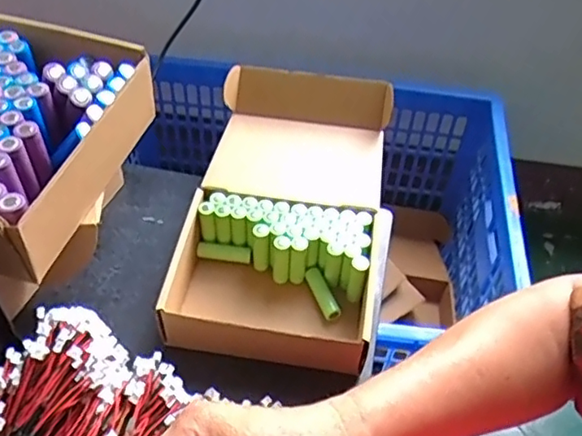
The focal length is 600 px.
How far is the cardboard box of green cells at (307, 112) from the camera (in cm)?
56.5
